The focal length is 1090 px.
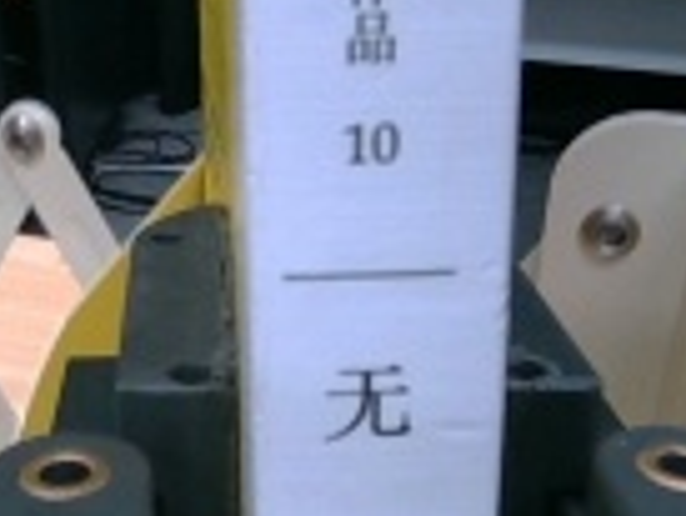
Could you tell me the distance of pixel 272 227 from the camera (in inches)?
2.50

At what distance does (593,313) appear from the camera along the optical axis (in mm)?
197

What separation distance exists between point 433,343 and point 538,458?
17mm

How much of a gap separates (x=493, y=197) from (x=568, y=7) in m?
1.95

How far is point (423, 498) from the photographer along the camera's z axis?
0.07m

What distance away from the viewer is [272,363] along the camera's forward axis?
66mm

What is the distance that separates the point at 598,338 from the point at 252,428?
0.459 ft

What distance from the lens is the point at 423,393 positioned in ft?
0.22

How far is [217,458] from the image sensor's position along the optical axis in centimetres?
7.8

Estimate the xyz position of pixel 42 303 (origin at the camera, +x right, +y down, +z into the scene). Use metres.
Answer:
(-0.122, 0.018, 0.433)

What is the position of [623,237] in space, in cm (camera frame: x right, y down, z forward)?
(4.6, -0.4, 19.0)

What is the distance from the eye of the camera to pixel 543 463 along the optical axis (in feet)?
0.26

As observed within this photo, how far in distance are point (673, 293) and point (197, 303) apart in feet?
0.40

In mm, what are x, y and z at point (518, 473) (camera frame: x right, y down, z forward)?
(12, 15, 80)

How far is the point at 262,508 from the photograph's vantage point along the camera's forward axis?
7.0 centimetres

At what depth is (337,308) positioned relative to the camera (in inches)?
2.59

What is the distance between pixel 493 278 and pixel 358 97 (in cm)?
1.4
